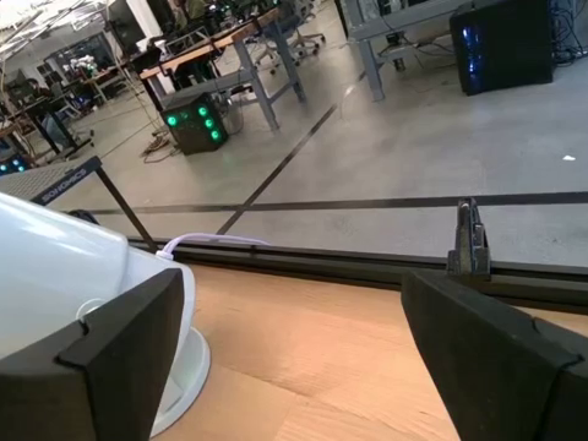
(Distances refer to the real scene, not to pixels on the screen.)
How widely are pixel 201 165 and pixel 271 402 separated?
300.6cm

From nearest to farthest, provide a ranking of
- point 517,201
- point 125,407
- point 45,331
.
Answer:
point 125,407 → point 45,331 → point 517,201

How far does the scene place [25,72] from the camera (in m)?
3.895

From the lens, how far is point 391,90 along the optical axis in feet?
9.957

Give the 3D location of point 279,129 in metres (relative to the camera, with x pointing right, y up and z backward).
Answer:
(-0.119, 0.730, -3.175)

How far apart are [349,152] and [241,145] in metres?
1.080

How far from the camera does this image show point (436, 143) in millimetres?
2170

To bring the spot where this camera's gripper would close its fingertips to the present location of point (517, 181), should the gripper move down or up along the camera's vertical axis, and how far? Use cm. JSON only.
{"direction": "up", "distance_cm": 17.6}

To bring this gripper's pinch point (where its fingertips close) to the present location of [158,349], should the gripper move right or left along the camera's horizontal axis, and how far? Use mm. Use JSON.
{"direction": "left", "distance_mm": 31}

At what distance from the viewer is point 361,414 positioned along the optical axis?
0.781 feet

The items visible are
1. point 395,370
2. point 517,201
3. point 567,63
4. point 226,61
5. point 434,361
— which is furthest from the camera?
point 226,61

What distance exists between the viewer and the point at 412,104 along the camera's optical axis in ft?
8.771

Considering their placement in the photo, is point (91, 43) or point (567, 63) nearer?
point (567, 63)

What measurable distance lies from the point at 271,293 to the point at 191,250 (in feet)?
0.400

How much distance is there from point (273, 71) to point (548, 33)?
7.858ft

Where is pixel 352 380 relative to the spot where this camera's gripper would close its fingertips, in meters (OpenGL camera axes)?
(0.036, -0.085, -0.150)

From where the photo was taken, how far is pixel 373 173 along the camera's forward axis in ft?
7.020

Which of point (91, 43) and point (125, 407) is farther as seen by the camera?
point (91, 43)

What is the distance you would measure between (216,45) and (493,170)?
2130mm

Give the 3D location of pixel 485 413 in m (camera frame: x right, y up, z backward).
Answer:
(0.036, -0.037, -0.079)

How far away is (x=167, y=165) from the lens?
3453 millimetres

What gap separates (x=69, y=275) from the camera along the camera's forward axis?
0.222 meters

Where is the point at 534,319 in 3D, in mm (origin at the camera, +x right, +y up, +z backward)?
(45, -19, -79)

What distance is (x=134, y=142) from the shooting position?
167.36 inches

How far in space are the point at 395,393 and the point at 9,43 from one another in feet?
16.446

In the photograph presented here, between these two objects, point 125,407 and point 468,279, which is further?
point 468,279

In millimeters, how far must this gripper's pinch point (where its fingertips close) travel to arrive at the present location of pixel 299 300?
234
